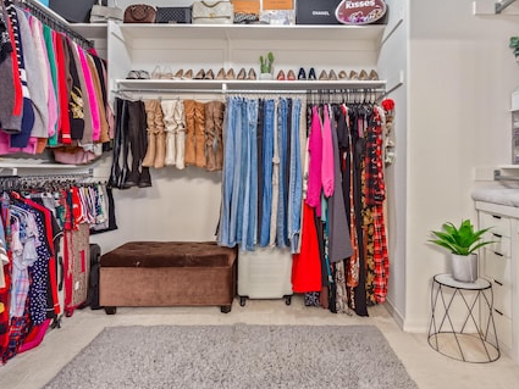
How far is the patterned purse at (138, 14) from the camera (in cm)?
291.8
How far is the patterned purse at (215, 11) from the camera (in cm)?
291.8
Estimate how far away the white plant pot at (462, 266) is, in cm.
207.4
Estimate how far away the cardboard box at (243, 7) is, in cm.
303.1
